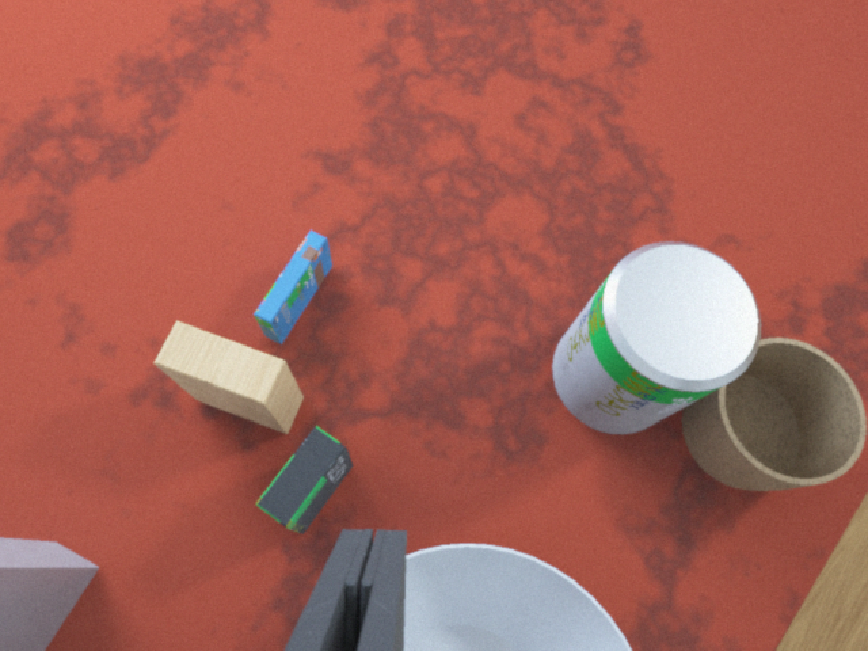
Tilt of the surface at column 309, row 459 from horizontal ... 0°
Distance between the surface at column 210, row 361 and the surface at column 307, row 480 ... 7.3 cm
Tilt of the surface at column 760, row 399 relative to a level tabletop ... 0°
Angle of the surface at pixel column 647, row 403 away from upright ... 0°
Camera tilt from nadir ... 20°
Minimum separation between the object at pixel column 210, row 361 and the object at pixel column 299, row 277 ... 2.5 cm
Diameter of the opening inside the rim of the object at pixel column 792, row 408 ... 7.2 cm
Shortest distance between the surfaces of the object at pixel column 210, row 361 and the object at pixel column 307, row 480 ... 2.3 cm
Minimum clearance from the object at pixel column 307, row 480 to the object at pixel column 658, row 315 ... 12.7 cm
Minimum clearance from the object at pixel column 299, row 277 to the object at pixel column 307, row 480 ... 6.8 cm
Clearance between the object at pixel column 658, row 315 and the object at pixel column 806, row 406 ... 0.6 cm
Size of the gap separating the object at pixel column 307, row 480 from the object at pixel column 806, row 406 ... 19.2 cm
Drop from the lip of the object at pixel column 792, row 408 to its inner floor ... 5.0 cm
